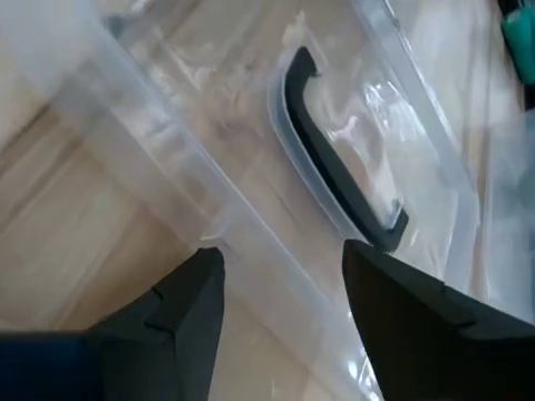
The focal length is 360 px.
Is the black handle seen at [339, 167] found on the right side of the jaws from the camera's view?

Yes

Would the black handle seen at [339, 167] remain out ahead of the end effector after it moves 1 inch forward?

Yes

